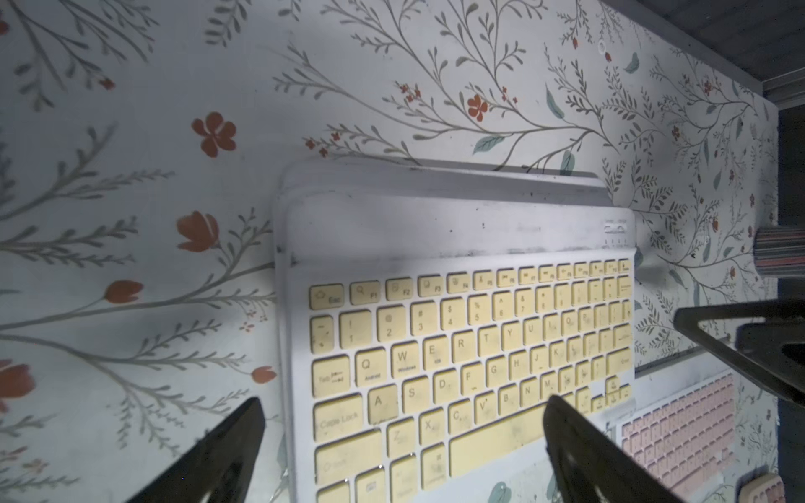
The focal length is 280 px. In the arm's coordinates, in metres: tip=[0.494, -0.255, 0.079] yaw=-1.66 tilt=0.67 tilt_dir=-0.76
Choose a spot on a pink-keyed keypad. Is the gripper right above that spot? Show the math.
Pink-keyed keypad: at (677, 441)
Going straight down, the gripper lands at: (368, 375)
Offset right in the picture ≈ 0.345 m
Offset up in the picture ≈ -0.127 m
Picture right, in the arm's axes = (cos(yaw), sin(yaw)) = (cos(-1.66), sin(-1.66)) = (-0.089, -0.996)
Picture up, in the arm's axes = (-sin(yaw), cos(yaw)) = (0.996, -0.089)
Move = offset right × picture right + offset up × picture up = 0.345 × (-0.089, -0.996) + (-0.127) × (0.996, -0.089) = (-0.157, -0.332) m
New position = tip + move = (0.494, -0.255) + (-0.157, -0.332) = (0.337, -0.587) m
Length of the move = √((-0.157)² + (-0.332)²) = 0.367 m
Lined up (within 0.02 m)? 0.367 ≥ 0.02, so no
